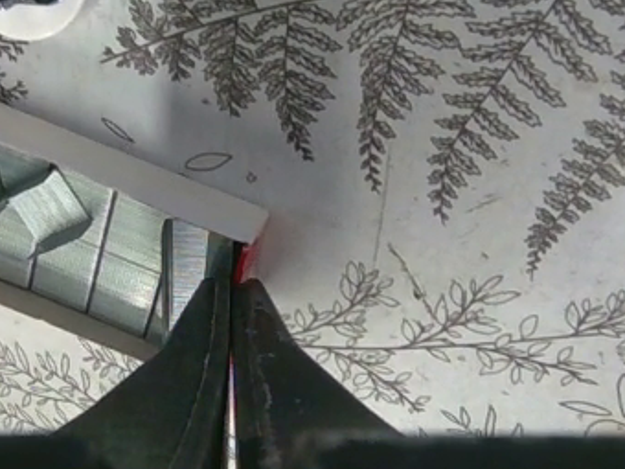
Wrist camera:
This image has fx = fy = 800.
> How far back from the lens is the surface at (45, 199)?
145 millimeters.
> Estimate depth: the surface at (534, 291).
144 millimeters.
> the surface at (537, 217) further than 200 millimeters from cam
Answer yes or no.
No.
